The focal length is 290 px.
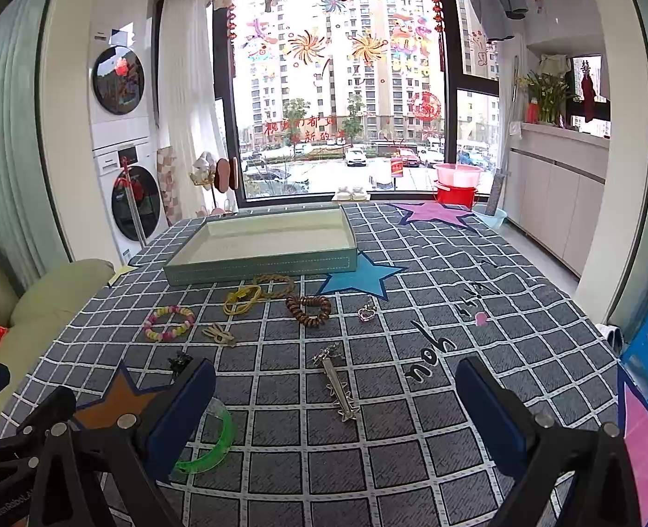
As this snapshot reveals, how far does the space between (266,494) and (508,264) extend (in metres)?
0.439

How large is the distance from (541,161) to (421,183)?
40.70 inches

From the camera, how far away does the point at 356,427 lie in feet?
0.617

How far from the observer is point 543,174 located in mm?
1426

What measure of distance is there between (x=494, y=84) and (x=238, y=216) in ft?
7.828

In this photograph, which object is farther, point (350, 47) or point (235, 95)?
point (235, 95)

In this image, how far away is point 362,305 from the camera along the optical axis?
12.91 inches

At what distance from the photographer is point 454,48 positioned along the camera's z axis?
62.88 inches

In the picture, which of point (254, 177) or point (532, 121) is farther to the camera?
point (254, 177)

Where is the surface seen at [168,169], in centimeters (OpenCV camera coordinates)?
(-114.5, -70.2, 179.2)

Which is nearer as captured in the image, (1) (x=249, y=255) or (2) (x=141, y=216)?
(1) (x=249, y=255)

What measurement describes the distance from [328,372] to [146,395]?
0.181 meters

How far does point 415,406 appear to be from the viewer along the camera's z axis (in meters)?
0.199

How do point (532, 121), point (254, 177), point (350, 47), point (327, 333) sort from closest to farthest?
point (327, 333) < point (532, 121) < point (350, 47) < point (254, 177)

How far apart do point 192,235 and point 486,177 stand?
2379mm

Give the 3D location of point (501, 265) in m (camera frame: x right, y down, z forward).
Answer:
(0.279, 0.000, 0.386)

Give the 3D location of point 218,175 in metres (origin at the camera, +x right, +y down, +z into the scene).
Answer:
(-0.738, -0.616, 1.833)

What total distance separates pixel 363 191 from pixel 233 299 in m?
1.885

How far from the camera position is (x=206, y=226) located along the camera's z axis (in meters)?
0.566

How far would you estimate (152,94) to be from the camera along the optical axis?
167.6cm

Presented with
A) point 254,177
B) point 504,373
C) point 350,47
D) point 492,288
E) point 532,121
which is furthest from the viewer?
point 254,177

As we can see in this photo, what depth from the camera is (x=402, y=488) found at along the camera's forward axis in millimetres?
139

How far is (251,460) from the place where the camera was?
0.543ft
